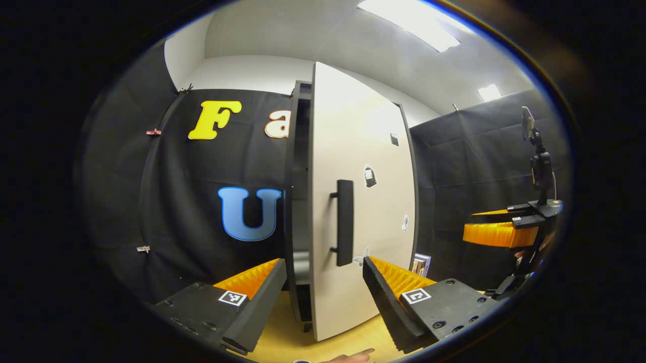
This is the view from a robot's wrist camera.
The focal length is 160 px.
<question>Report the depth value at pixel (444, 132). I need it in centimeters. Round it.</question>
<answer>~99 centimeters</answer>
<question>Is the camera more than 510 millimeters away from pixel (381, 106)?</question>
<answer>No</answer>
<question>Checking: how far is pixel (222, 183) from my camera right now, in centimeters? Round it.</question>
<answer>~71 centimeters</answer>
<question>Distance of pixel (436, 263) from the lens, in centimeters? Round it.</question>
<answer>~96 centimeters</answer>
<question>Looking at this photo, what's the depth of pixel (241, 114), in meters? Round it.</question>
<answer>~0.78 meters</answer>
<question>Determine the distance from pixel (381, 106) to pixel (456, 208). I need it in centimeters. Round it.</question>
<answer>~112 centimeters</answer>
